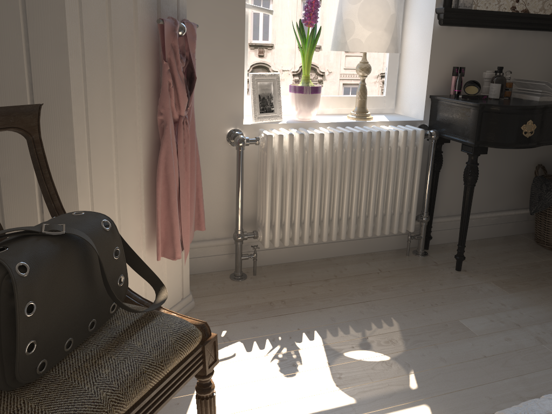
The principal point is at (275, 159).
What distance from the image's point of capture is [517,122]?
82.1 inches

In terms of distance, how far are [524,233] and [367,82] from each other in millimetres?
1333

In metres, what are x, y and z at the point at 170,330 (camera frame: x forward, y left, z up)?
(0.96, 0.21, -0.35)

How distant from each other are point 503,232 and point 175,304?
196 cm

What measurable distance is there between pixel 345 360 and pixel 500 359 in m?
0.55

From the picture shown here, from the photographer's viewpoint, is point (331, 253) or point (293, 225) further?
point (331, 253)

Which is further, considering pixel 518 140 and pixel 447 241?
pixel 447 241

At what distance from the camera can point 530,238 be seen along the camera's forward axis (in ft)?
9.06

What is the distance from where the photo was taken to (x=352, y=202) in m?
2.22

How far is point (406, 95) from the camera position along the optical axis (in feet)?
8.40

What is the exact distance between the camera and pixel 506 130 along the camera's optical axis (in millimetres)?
2092

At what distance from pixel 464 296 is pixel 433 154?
687 millimetres

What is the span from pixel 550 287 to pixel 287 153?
1.37m

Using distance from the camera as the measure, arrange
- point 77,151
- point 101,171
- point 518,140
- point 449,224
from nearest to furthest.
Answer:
point 77,151, point 101,171, point 518,140, point 449,224

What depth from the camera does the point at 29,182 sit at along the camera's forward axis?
1.29m

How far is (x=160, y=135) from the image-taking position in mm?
1571

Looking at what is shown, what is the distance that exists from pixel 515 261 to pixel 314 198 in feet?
3.76

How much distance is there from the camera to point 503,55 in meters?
2.50

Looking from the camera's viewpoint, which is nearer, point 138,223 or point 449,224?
point 138,223

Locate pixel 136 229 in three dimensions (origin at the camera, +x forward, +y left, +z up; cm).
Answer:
(158, 46, -23)

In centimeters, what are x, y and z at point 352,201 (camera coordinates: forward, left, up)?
(222, -36, -20)

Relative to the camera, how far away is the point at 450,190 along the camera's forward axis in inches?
102

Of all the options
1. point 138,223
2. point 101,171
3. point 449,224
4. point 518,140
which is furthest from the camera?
point 449,224
